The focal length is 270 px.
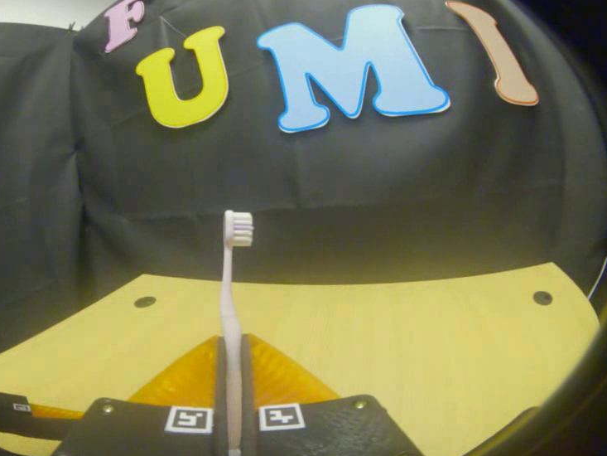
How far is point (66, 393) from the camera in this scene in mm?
169

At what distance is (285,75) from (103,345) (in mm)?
714

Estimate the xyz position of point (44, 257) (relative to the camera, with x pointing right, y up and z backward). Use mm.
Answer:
(-877, -126, -586)

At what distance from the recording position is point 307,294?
0.529 meters

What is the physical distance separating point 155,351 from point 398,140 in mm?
595

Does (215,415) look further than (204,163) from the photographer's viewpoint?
No

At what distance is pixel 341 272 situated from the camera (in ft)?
1.985

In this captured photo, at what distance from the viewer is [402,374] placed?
0.270m

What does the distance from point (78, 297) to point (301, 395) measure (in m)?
1.070

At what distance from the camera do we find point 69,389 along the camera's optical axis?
179 mm

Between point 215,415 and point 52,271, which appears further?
point 52,271

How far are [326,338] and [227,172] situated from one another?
49.0cm

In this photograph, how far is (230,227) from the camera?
0.150 m

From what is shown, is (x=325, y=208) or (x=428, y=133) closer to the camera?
(x=428, y=133)

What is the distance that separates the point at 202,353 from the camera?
11.1 cm

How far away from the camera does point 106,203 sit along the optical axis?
783mm

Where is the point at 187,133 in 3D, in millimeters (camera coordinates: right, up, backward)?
(-304, 297, -636)
